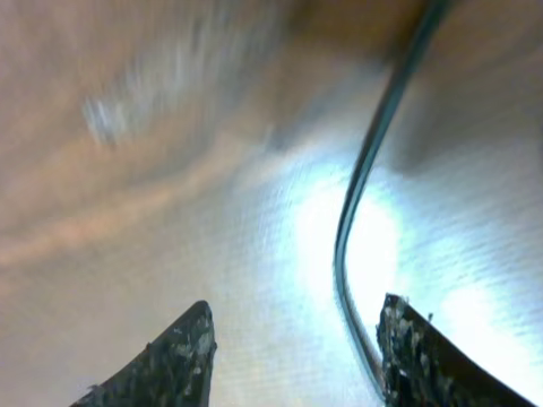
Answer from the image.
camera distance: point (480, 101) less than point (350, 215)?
Yep.

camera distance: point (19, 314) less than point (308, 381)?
Nope.

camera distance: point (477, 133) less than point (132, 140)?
Yep.

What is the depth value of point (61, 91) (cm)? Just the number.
13.8

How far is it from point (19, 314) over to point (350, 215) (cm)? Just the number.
20.7

